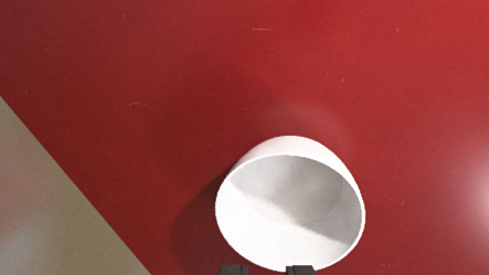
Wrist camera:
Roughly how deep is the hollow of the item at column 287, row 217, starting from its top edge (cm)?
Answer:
7
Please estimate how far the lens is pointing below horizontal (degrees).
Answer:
64
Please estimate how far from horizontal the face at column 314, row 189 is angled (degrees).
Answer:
0
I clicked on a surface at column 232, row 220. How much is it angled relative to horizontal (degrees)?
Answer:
80
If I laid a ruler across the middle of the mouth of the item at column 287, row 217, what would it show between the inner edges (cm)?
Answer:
15
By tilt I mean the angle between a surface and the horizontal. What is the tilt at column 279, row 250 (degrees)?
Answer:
80
